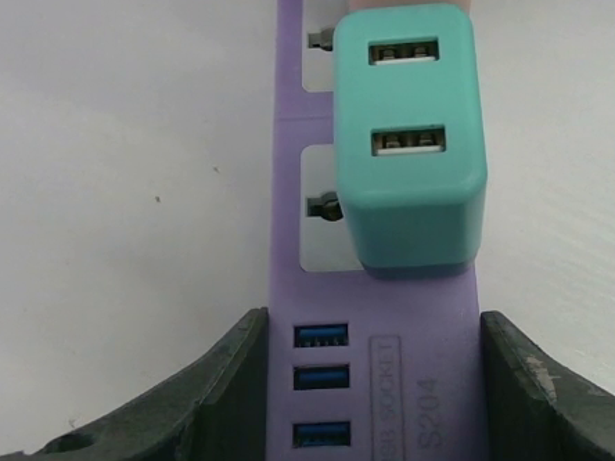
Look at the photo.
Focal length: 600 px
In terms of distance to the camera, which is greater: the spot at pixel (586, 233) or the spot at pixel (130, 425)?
the spot at pixel (586, 233)
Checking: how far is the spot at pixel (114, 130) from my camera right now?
0.214 m
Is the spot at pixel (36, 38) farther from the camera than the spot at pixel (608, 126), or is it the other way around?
the spot at pixel (36, 38)
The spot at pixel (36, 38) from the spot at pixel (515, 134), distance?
0.179 m
